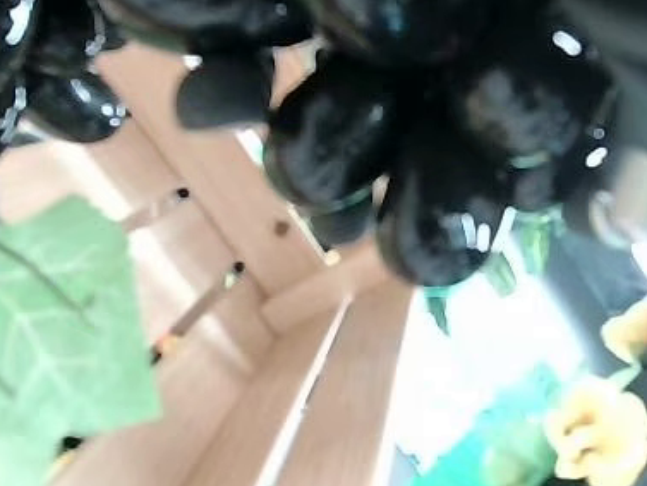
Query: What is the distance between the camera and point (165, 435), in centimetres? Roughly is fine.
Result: 34cm
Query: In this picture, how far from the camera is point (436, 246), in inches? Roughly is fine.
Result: 3in
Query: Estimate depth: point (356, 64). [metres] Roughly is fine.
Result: 0.08m
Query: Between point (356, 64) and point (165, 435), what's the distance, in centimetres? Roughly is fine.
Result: 31cm
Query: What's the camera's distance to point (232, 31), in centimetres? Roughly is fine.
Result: 9cm
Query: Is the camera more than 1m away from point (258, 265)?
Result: no
